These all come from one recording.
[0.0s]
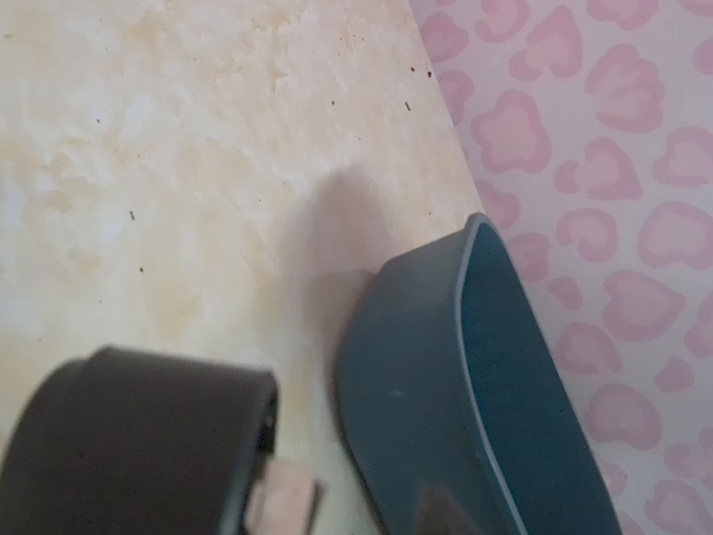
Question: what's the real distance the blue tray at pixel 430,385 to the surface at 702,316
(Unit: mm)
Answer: 549mm.

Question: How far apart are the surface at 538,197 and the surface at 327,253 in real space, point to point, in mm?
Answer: 461mm.

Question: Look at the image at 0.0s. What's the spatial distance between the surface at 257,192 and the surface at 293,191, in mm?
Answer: 35mm.

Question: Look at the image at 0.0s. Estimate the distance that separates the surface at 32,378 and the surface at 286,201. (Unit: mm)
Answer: 164mm.

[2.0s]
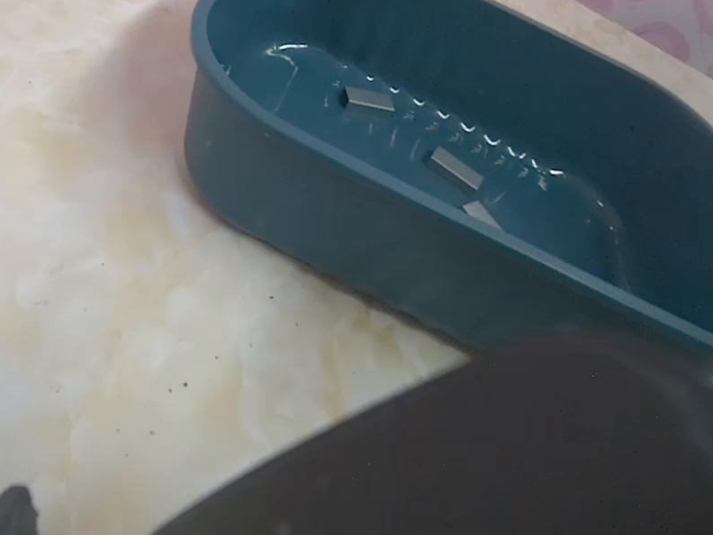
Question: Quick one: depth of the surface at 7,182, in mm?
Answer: 208mm.

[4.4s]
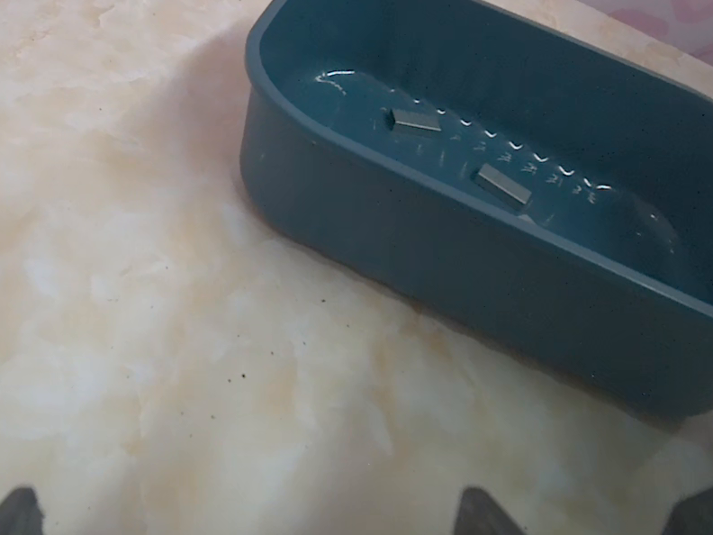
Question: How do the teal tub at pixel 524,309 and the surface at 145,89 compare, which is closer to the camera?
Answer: The teal tub at pixel 524,309.

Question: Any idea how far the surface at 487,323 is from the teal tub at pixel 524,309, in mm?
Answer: 19mm.

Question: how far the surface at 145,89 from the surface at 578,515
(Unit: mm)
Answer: 251mm.

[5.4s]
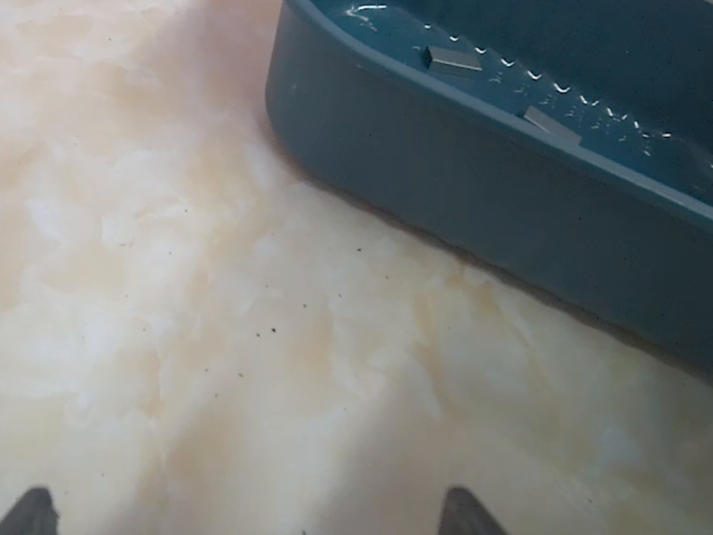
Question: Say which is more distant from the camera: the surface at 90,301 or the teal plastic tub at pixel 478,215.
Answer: The teal plastic tub at pixel 478,215.

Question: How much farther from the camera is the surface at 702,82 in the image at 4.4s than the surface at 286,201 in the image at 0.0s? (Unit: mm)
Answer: 240mm.

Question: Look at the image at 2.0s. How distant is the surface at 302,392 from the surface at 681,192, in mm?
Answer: 213mm.

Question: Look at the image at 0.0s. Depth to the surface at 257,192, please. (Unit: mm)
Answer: 274mm.

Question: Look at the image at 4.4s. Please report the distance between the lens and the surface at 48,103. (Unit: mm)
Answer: 262mm.

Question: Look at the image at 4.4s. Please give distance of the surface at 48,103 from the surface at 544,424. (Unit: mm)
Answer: 250mm.

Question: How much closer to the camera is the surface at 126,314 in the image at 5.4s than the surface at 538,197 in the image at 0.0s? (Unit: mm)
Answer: 547mm.

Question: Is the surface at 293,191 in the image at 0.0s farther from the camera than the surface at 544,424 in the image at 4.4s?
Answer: Yes.

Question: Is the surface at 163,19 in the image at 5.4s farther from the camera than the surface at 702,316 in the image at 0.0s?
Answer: No.

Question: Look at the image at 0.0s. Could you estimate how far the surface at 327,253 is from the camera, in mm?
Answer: 322mm.

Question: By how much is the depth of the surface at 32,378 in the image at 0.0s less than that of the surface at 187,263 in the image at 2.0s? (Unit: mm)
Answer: 74mm.

